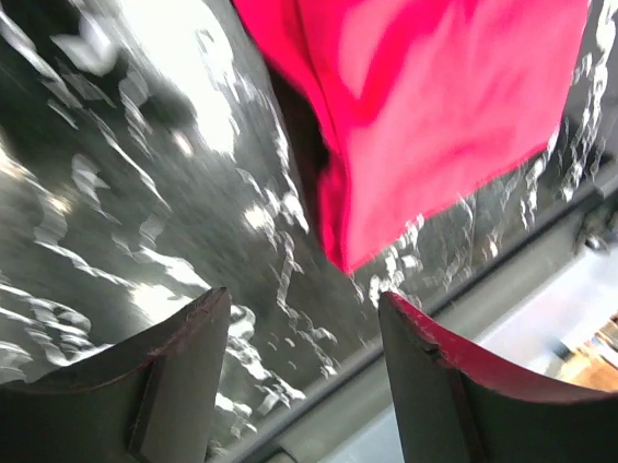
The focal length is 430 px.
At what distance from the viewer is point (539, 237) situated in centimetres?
45.6

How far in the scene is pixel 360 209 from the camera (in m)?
0.22

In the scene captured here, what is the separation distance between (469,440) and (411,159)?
18.6cm

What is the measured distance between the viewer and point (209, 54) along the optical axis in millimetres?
163

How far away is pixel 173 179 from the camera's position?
0.604ft

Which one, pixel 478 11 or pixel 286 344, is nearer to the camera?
pixel 478 11

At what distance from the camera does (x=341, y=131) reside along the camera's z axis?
0.568 ft

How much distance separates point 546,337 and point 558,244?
0.32 m

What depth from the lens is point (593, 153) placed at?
41.0 centimetres

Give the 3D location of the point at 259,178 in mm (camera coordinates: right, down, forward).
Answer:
(-24, -26, 209)

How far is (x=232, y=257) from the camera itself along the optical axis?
229 mm

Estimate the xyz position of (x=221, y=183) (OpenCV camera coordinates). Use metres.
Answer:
(-0.041, -0.022, 0.199)

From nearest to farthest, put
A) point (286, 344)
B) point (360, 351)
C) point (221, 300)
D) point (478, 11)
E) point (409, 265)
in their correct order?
point (221, 300), point (478, 11), point (286, 344), point (409, 265), point (360, 351)

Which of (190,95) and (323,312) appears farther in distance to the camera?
(323,312)

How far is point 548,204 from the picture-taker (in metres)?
0.42

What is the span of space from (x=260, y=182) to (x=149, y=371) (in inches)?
5.67

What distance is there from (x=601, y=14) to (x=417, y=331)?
303mm

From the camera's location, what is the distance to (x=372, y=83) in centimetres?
17.4

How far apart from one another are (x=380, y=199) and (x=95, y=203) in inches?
5.39

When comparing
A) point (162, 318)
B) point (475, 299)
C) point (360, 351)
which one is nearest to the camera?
point (162, 318)

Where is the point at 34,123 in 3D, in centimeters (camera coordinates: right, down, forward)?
(-9.3, -3.7, 14.4)

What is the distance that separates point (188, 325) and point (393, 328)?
0.189ft

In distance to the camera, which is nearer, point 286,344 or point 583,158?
point 286,344
